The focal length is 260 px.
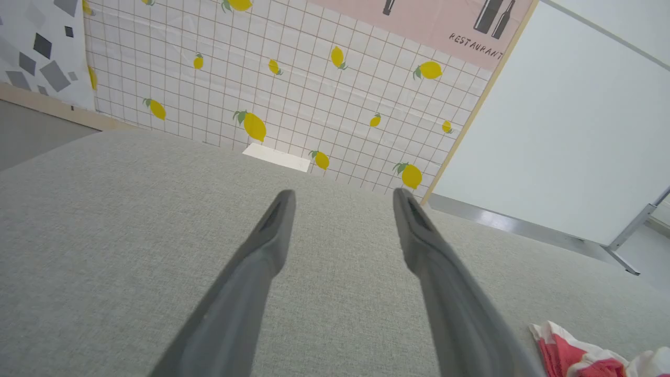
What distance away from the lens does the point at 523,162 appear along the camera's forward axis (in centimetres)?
109.0

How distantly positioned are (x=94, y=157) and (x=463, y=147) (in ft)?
3.765

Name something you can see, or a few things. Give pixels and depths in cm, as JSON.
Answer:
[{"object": "garment", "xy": [571, 356], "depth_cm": 22.6}, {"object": "lemon-patterned wall", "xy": [261, 79], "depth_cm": 81.8}]

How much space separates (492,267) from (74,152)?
0.568 m

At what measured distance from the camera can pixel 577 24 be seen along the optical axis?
840 mm

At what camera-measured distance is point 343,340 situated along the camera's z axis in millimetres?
198

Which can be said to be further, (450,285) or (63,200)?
(63,200)

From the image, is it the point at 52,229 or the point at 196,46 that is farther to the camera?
the point at 196,46

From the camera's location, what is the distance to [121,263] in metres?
0.201

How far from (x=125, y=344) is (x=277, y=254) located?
0.156 metres

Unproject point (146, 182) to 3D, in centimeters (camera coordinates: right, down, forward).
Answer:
(-21.4, 0.4, 29.3)

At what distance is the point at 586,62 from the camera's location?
2.927 ft

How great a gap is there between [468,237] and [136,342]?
1.348ft

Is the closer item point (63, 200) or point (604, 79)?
point (63, 200)

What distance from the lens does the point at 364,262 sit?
0.277 m

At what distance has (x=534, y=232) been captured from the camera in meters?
1.264

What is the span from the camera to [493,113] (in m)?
1.003

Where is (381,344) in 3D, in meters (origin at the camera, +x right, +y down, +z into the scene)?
(0.040, 0.134, 0.204)
